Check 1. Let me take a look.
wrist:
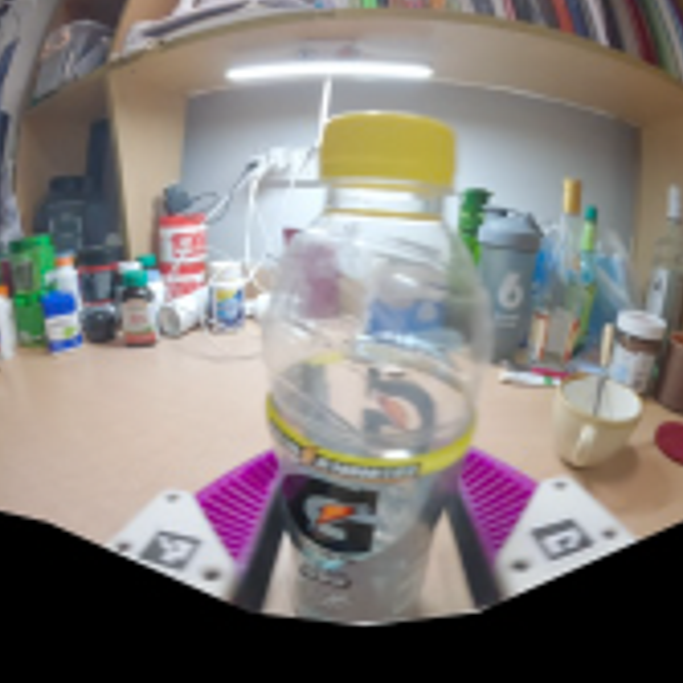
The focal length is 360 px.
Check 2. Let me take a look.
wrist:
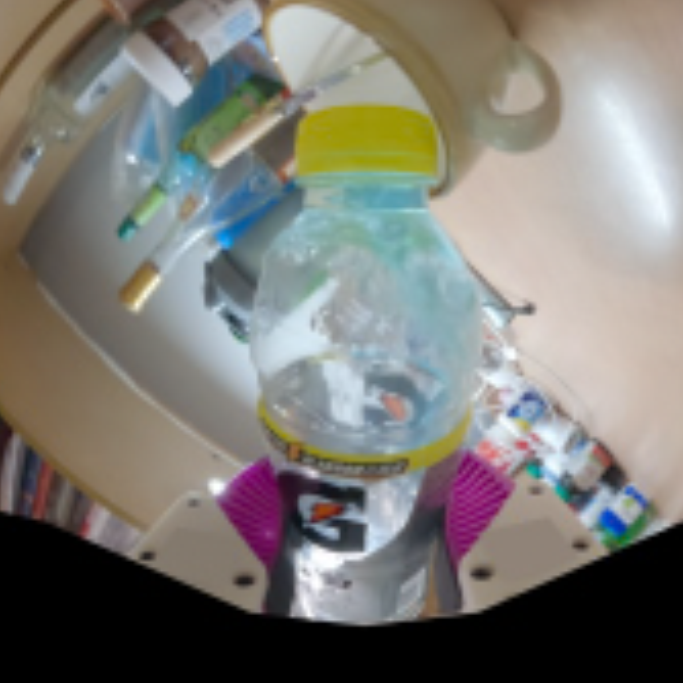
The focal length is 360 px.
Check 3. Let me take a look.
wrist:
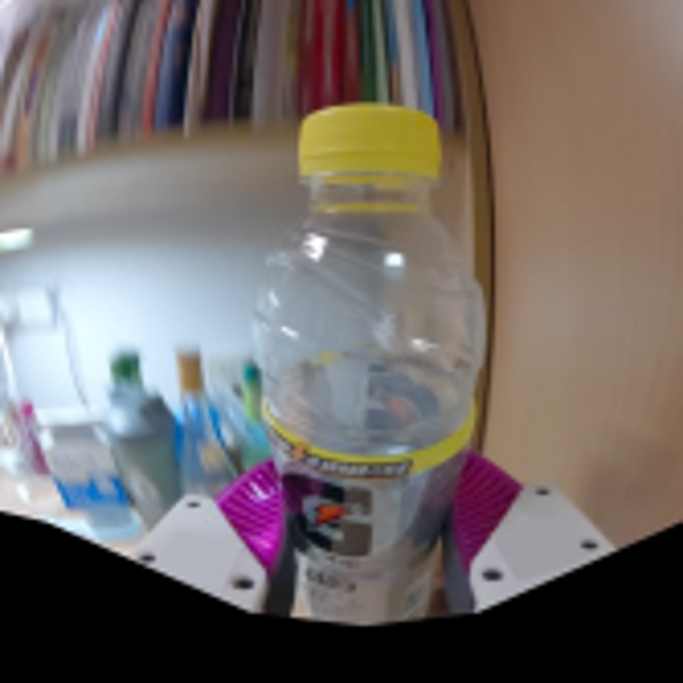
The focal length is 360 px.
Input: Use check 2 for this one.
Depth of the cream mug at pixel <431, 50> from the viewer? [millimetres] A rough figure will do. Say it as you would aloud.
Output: Sixty-nine millimetres.
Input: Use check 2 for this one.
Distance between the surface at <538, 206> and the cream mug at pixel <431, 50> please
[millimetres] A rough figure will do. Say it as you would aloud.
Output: One hundred forty-six millimetres.
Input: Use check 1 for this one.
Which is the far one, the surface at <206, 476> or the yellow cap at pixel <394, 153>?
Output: The surface at <206, 476>.
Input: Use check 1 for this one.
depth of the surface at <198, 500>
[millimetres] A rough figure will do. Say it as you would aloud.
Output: Ninety-seven millimetres.
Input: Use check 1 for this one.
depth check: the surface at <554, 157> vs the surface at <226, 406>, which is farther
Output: The surface at <554, 157>.
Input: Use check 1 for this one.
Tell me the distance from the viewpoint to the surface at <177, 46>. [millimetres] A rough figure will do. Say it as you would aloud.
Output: Three hundred forty-six millimetres.
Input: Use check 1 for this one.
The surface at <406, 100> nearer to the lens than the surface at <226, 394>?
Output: No.
